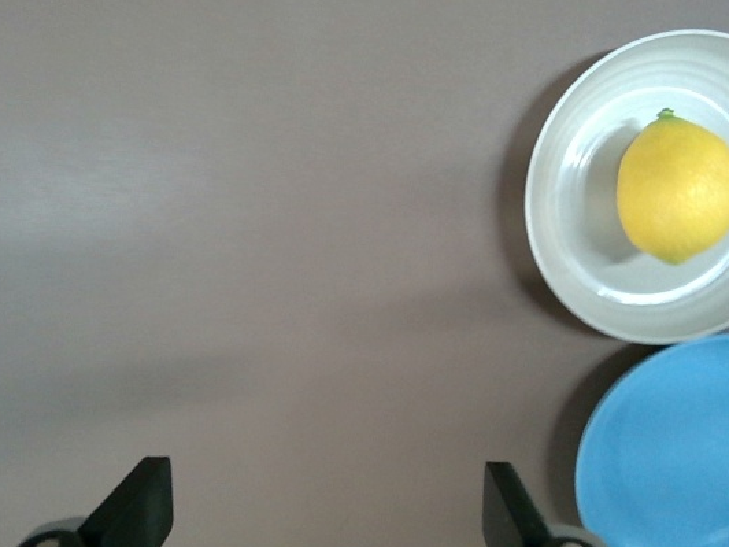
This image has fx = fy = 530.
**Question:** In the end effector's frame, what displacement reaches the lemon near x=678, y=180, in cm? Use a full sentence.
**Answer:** In gripper coordinates, the offset from the fingertips to the lemon near x=678, y=180 is 18.8 cm to the right, 10.9 cm up and 14.2 cm forward.

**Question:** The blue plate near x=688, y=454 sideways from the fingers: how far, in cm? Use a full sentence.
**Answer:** Centering the tool tip on the blue plate near x=688, y=454 calls for a sideways translation of 25.4 cm to the right.

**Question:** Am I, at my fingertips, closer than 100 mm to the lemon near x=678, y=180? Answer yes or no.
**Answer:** no

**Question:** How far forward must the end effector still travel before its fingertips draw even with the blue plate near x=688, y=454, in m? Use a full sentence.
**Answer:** Looking down the gripper's axis, the fingertips are behind the blue plate near x=688, y=454 by 0.223 m.

